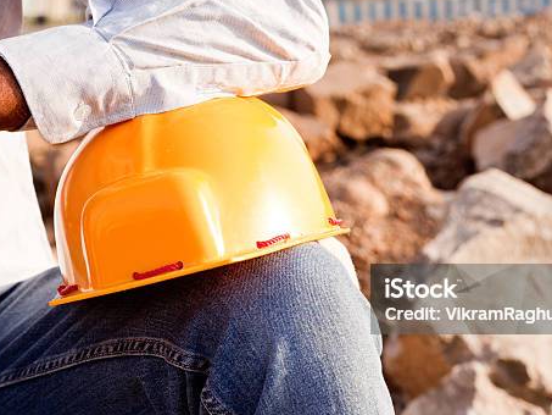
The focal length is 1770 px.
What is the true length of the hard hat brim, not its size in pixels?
27 cm

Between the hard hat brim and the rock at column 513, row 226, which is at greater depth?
the rock

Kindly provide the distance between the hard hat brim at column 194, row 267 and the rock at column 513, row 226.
128 cm

